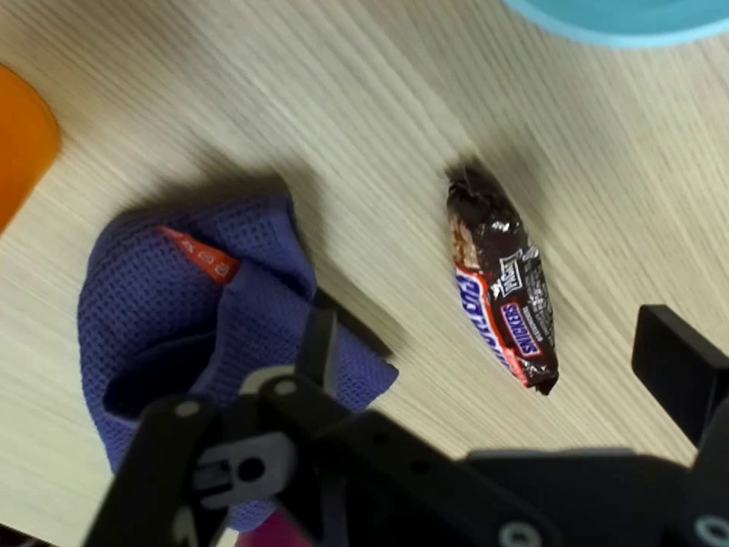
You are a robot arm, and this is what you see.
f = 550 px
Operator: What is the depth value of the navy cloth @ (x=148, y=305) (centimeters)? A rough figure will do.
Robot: Around 26 centimeters.
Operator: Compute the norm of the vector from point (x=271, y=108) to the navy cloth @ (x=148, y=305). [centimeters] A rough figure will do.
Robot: Estimated: 11 centimeters.
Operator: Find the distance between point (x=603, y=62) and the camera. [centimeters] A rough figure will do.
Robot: Close to 20 centimeters.
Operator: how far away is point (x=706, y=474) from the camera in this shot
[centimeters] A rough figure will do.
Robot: 8 centimeters or so.
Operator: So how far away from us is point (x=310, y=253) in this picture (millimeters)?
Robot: It's roughly 277 millimeters from the lens.
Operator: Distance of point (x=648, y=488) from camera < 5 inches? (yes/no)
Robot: Yes.
